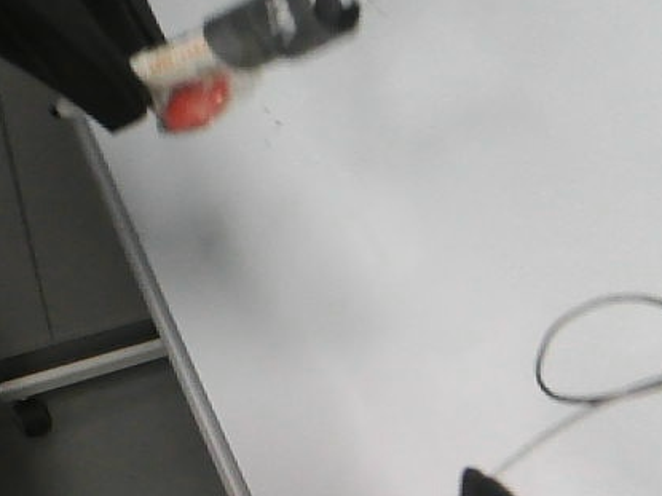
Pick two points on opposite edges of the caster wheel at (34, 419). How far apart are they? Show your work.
Physical size ≈ 6.7 cm
Endpoints: (27, 399), (40, 436)
Apparent size = √((40 − 27)² + (436 − 399)²) = 39 px
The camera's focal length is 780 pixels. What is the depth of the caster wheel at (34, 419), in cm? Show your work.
Depth = focal length × physical size / apparent size = 780 × 6.7 / 39 = 134.0 cm
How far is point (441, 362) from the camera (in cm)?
38.5
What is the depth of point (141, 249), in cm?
60.7
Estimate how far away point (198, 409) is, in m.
0.528
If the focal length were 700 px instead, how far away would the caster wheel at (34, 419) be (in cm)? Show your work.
Depth = focal length × physical size / apparent size = 700 × 6.7 / 39 = 120.3 cm
